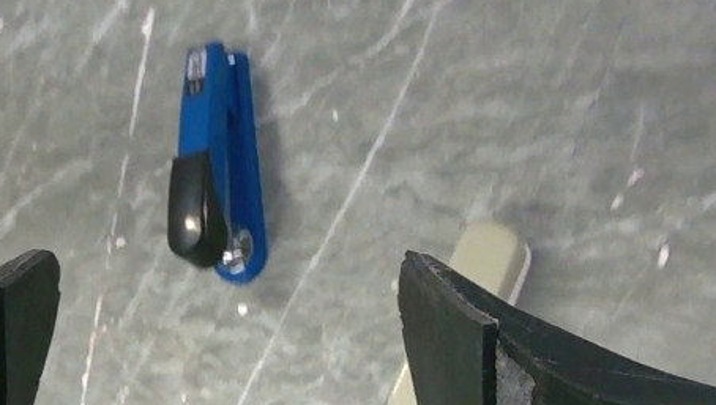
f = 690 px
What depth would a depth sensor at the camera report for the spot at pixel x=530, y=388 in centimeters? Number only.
8

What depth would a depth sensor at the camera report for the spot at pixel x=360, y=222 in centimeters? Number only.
40

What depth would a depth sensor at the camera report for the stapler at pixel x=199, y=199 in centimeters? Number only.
37

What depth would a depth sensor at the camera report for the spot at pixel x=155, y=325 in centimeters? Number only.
44

